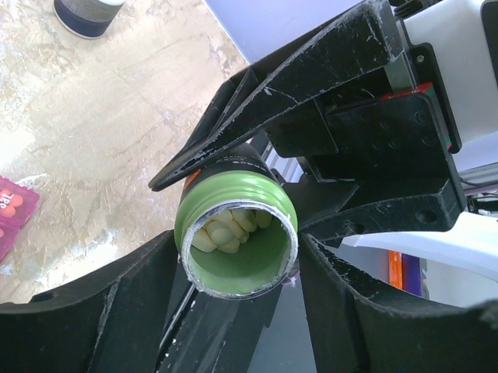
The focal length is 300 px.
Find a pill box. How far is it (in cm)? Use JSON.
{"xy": [18, 200], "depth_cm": 23.1}
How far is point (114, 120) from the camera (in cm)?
32.7
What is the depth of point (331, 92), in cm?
14.9
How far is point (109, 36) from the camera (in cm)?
34.5
